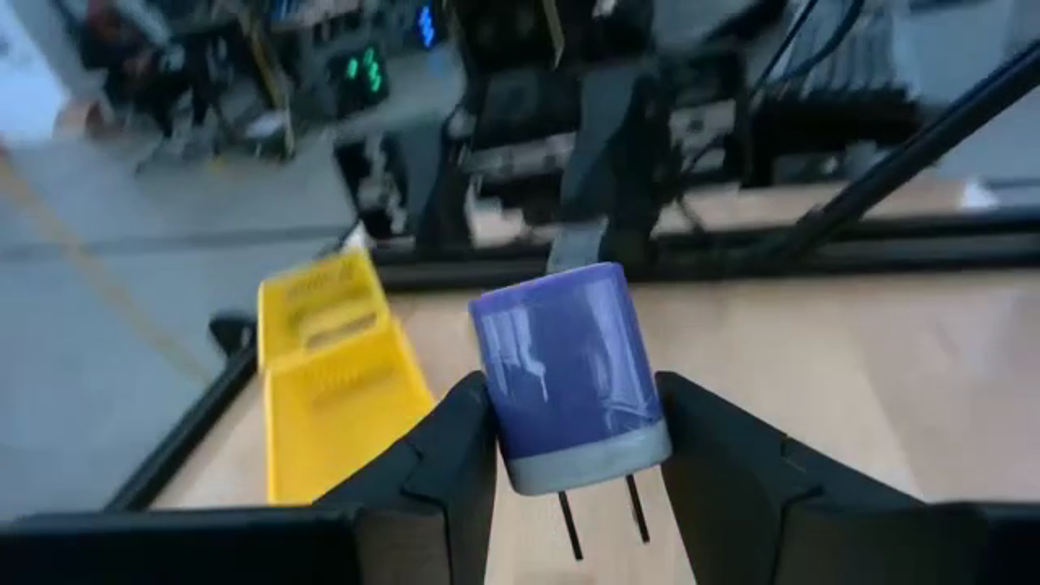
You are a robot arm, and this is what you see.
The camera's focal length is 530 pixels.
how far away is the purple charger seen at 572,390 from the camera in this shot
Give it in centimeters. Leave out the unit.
8.7
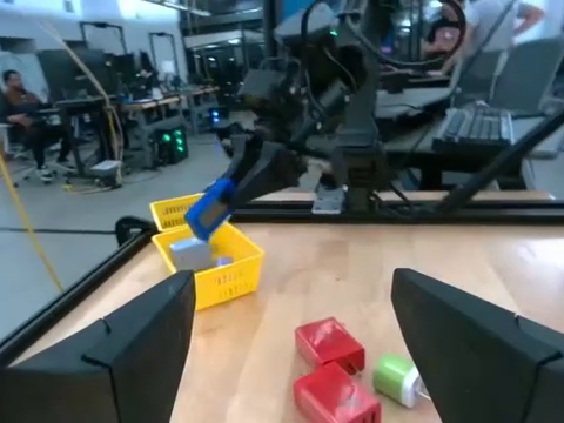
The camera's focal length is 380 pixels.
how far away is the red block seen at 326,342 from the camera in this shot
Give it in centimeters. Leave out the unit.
35.8
